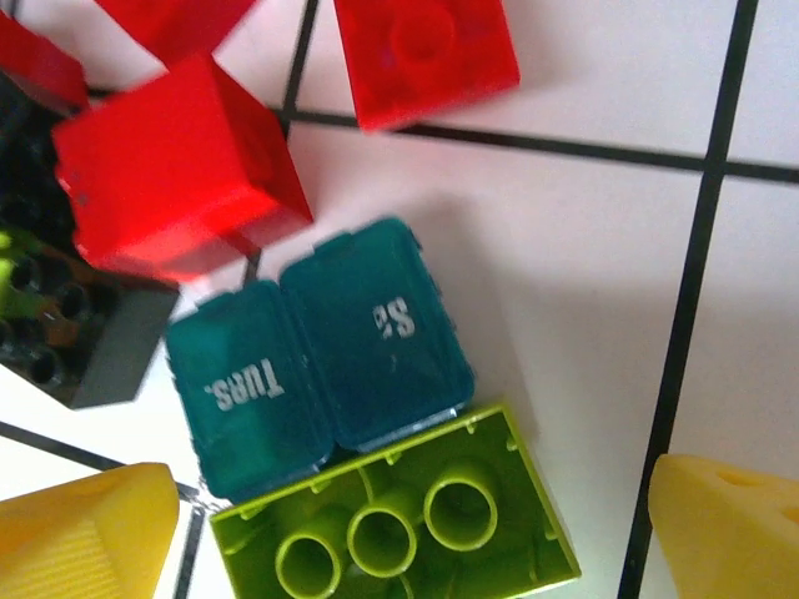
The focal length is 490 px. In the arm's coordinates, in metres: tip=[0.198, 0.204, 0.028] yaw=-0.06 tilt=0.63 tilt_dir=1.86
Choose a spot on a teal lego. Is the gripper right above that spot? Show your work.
Teal lego: at (318, 351)
Going straight down, the gripper lands at: (413, 483)
Gap right in the picture ~ -0.016 m
Gap up in the picture ~ 0.026 m
Picture right, in the arm's axes = (cos(yaw), sin(yaw)) = (cos(-0.06), sin(-0.06)) = (0.998, -0.060)
Picture up, in the arm's axes = (-sin(yaw), cos(yaw)) = (0.060, 0.998)
Move = gap right * picture right + gap up * picture up = -0.016 * (0.998, -0.060) + 0.026 * (0.060, 0.998) = (-0.014, 0.027) m
New position = tip + move = (0.198, 0.204) + (-0.014, 0.027) = (0.184, 0.231) m
Distance to move = sqrt((-0.014)**2 + 0.027**2) = 0.030 m
Lined up (within 0.02 m)? 0.030 >= 0.02, so no
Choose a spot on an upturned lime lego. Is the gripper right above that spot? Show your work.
Upturned lime lego: at (388, 525)
Going straight down, the gripper lands at: (413, 483)
Gap right in the picture ~ -0.006 m
Gap up in the picture ~ -0.009 m
Picture right, in the arm's axes = (cos(yaw), sin(yaw)) = (cos(-0.06), sin(-0.06)) = (0.998, -0.060)
Picture up, in the arm's axes = (-sin(yaw), cos(yaw)) = (0.060, 0.998)
Move = gap right * picture right + gap up * picture up = -0.006 * (0.998, -0.060) + (-0.009) * (0.060, 0.998) = (-0.007, -0.009) m
New position = tip + move = (0.198, 0.204) + (-0.007, -0.009) = (0.191, 0.195) m
Distance to move = sqrt((-0.007)**2 + (-0.009)**2) = 0.011 m
Lined up (within 0.02 m)? 0.011 < 0.02, so yes
